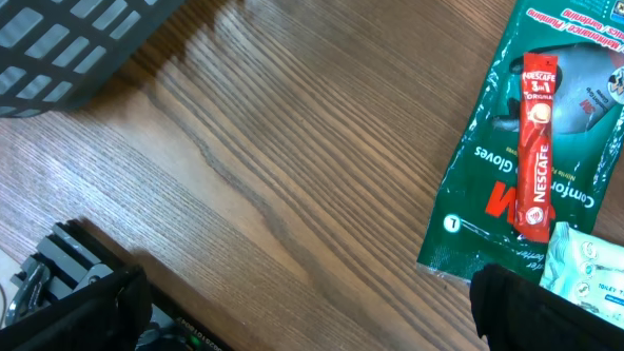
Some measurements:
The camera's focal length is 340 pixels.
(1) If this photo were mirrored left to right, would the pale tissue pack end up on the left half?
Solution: yes
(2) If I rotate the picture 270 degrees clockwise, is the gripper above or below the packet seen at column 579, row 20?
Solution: below
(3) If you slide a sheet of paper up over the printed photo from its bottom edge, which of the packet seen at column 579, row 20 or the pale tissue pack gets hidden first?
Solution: the pale tissue pack
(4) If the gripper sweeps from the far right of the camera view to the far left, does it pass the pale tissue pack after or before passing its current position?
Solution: before
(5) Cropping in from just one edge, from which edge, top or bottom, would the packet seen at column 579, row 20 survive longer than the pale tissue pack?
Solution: bottom
